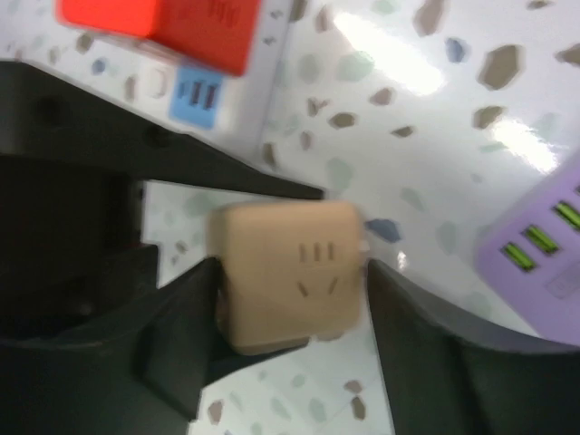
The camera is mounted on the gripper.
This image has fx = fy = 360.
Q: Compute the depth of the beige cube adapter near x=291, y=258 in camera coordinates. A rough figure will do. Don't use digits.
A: fourteen centimetres
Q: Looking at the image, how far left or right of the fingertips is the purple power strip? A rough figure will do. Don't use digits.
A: right by nine centimetres
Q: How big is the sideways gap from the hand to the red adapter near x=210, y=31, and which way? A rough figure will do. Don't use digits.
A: left by three centimetres
